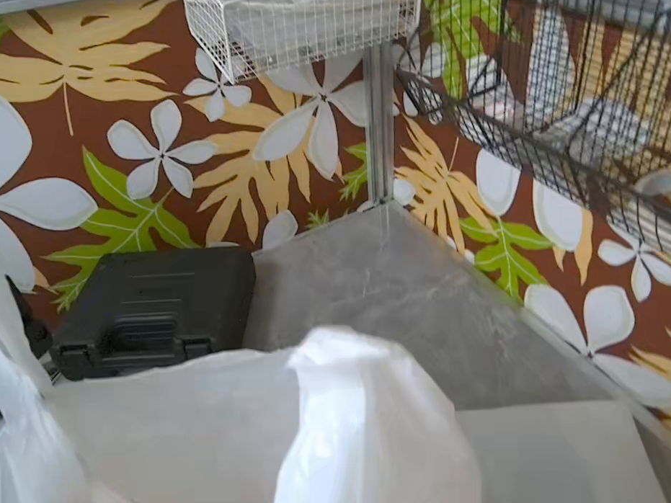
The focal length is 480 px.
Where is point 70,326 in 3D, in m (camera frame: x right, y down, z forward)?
(-0.340, 0.092, 0.638)

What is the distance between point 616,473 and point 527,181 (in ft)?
1.088

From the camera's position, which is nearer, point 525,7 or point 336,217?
point 525,7

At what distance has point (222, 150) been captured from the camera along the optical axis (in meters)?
0.769

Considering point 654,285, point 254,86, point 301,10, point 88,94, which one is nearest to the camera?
point 654,285

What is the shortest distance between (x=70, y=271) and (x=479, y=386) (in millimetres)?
608

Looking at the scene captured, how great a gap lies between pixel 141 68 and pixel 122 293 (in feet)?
0.926

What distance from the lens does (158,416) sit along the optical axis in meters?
0.277

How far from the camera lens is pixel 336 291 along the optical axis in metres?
0.739

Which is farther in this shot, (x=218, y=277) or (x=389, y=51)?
(x=389, y=51)

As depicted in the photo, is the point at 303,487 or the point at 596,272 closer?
the point at 303,487

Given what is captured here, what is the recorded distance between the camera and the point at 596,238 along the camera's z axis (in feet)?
1.826

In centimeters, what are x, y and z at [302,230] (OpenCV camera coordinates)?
(-6.1, -3.6, 92.9)

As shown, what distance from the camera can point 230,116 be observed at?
0.749m

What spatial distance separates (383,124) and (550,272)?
385 millimetres

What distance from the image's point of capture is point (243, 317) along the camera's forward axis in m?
0.680

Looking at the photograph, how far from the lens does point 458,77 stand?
668 mm

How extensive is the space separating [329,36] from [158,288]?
383 mm

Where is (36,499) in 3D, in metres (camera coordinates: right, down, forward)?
(-0.132, 0.103, 0.217)

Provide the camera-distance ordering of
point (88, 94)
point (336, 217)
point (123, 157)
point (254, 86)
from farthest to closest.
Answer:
1. point (336, 217)
2. point (254, 86)
3. point (123, 157)
4. point (88, 94)

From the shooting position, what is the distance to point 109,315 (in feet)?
2.122

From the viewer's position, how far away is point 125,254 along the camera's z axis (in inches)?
29.28

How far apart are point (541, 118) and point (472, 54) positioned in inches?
5.18
